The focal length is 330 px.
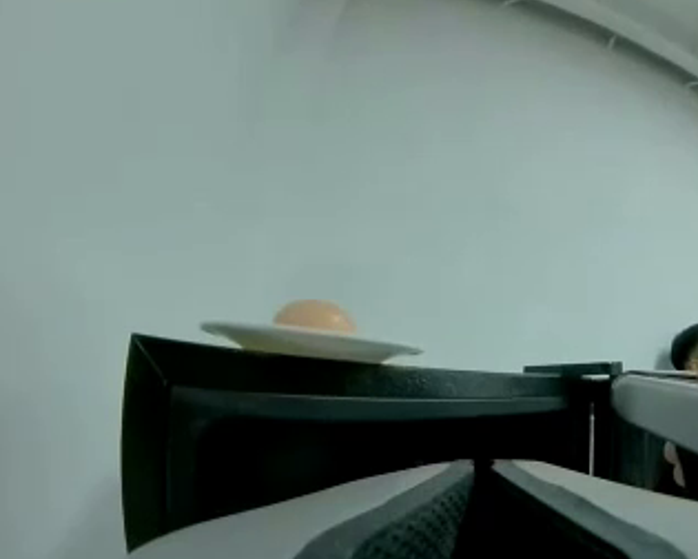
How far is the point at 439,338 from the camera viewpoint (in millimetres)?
922

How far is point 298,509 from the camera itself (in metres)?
0.077

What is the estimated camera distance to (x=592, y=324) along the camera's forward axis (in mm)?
877

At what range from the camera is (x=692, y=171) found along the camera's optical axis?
3.079 feet

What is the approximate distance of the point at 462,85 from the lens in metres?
1.085

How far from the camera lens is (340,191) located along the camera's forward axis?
3.366 feet

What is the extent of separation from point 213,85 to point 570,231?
1.126 metres

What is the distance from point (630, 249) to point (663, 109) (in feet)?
2.758

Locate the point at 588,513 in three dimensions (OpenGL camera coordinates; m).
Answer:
(0.050, -0.055, -0.052)

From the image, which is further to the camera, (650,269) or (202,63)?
(650,269)

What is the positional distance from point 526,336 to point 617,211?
2.022 feet

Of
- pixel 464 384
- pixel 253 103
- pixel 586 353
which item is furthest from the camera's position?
pixel 253 103

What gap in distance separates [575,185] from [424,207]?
0.565 m

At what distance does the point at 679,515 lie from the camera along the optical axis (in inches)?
1.44

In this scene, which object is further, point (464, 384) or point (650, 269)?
point (650, 269)

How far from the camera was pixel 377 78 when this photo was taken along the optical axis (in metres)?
1.107

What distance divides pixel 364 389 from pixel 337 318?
0.062m

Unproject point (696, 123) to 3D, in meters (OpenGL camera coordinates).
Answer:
(1.623, 0.855, -0.982)

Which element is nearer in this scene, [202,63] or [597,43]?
[202,63]

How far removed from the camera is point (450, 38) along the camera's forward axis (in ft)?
3.722

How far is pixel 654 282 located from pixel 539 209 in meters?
0.546

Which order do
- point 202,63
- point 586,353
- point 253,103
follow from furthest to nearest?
point 253,103, point 586,353, point 202,63

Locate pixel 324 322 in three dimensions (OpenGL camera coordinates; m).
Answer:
(-0.017, -0.029, -0.238)
